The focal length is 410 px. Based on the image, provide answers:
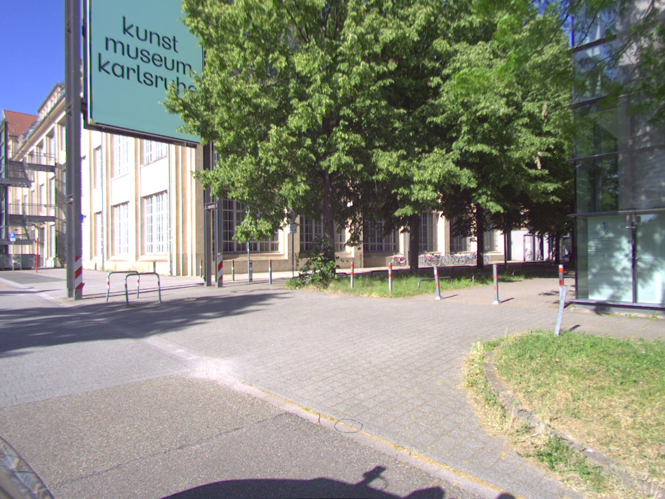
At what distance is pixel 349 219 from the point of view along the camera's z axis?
21.6 metres

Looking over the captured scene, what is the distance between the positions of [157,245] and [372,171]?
16972mm

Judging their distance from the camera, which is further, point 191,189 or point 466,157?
point 191,189

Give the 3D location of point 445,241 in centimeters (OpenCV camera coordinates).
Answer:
(1066, -71, 3911)

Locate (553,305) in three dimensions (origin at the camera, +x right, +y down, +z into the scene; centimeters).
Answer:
(499, 123, 934)

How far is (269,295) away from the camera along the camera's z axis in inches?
527

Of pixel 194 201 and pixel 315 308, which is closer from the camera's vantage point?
pixel 315 308

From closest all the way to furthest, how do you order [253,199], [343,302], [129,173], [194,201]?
[343,302], [253,199], [194,201], [129,173]

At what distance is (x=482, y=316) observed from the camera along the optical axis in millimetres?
8170

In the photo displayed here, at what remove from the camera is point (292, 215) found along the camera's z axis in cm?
1500

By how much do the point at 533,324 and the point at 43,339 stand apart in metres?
8.64

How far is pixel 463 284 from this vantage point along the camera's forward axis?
15269 millimetres

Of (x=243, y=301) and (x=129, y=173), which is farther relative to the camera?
(x=129, y=173)

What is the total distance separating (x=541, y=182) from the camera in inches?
633

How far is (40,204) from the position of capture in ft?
172

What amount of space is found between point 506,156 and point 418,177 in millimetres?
3102

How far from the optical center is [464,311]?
8.83 metres

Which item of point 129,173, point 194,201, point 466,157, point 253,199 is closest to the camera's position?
point 253,199

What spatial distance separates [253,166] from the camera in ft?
36.2

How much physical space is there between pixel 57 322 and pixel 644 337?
11113mm

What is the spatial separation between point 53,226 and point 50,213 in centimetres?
227

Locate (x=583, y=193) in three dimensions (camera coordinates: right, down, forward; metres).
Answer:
(11.04, -2.39, 18.16)

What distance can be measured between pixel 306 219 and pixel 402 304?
9.47 meters
